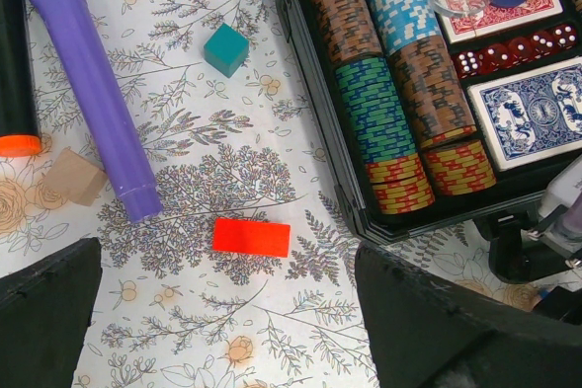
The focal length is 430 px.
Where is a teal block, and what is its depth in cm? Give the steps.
Position in the image: (226, 48)
Opposite edges: (213, 67), (239, 33)
Size in pixels = √((239 − 213)² + (67 − 33)²) = 43 px
Real size ≈ 3.2 cm
Depth = focal length × real size / size in pixels = 430 × 3.2 / 43 = 32.0 cm
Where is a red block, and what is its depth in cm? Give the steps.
Position in the image: (250, 237)
Opposite edges: (214, 234), (290, 241)
Size in pixels = √((290 − 214)² + (241 − 234)²) = 76 px
Real size ≈ 5.5 cm
Depth = focal length × real size / size in pixels = 430 × 5.5 / 76 = 31.1 cm
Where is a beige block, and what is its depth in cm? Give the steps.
Position in the image: (73, 176)
Opposite edges: (52, 165), (99, 193)
Size in pixels = √((99 − 52)² + (193 − 165)²) = 55 px
Real size ≈ 3.8 cm
Depth = focal length × real size / size in pixels = 430 × 3.8 / 55 = 29.7 cm
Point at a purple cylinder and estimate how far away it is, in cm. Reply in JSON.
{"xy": [86, 71], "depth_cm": 30.6}
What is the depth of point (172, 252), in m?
0.32
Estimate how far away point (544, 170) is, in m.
0.29
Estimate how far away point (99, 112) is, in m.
0.30
